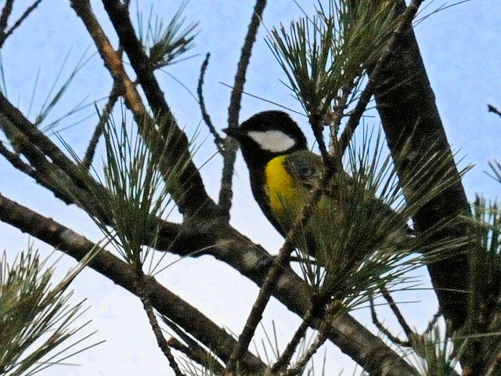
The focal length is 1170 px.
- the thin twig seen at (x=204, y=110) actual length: 4.3 cm
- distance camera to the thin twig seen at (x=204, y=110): 49.4 cm
